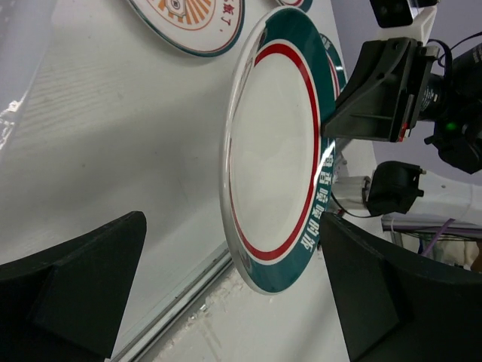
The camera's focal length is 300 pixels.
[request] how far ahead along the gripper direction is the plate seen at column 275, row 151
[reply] Still 3.4 inches.
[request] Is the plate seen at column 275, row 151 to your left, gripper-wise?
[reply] No.
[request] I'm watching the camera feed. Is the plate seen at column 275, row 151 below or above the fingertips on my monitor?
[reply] In the image, the plate seen at column 275, row 151 is above the fingertips.
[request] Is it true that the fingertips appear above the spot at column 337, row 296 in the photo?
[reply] Yes.
